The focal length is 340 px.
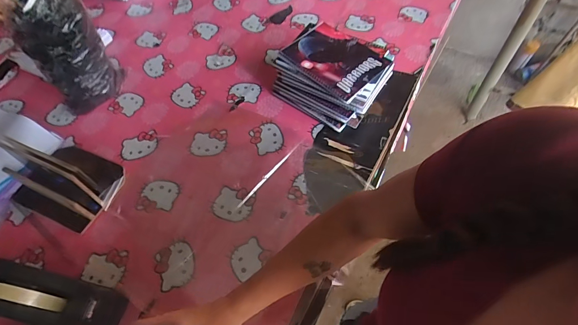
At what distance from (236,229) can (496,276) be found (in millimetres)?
494

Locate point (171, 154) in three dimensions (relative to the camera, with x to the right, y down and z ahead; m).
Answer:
(-0.265, -0.019, 0.758)

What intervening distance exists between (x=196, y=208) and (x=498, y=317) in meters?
0.563

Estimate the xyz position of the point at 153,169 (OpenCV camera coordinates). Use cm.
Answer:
(-29.8, 1.4, 73.8)

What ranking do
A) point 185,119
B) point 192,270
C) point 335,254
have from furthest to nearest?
point 185,119 → point 192,270 → point 335,254

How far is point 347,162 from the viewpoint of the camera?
725 mm

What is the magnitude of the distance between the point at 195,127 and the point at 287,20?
476 millimetres

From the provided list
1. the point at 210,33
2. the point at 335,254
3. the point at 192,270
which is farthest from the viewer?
the point at 210,33

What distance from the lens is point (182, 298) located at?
58.4cm

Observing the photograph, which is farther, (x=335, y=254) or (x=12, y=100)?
(x=12, y=100)

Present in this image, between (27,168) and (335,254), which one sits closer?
(335,254)

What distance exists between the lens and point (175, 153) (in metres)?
0.758

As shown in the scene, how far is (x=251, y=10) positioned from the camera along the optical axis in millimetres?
1091

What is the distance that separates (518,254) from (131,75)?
3.134 feet

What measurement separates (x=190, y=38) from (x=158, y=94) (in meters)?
0.229

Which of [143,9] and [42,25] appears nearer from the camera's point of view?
[42,25]

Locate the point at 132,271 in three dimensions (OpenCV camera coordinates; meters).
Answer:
(-0.287, 0.200, 0.615)

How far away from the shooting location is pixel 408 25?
1033 millimetres

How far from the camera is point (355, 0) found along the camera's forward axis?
3.667ft

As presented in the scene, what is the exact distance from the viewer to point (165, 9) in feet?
3.568

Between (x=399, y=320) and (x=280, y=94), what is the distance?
2.051ft

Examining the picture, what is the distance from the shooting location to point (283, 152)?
750 millimetres

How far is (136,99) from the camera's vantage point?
33.95 inches
